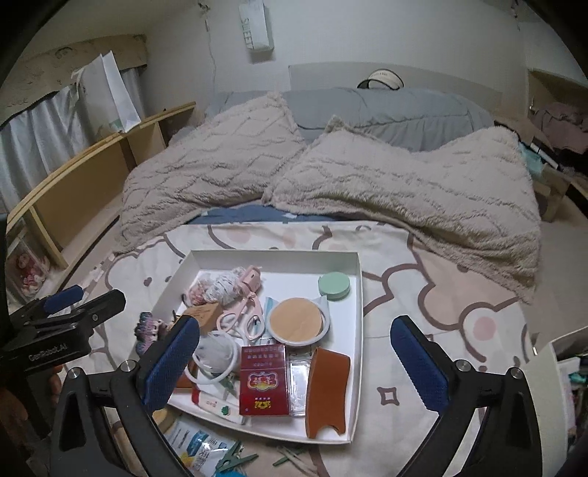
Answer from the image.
**Question:** Do you know how wide the green round tin at 333,286 is? Use centimetres. Number only.
**Answer:** 4.8

**Question:** Range to the white shallow box at 358,294? Use centimetres. Number only.
**Answer:** 30.1

**Question:** Estimate how far the green round tin at 333,286 lies from the red packet at 263,385 in the physical scene. Use centimetres. Number only.
**Answer:** 18.0

**Question:** What's the distance from my viewpoint to the green round tin at 333,286? Use centimetres. Number only.
**Answer:** 33.8

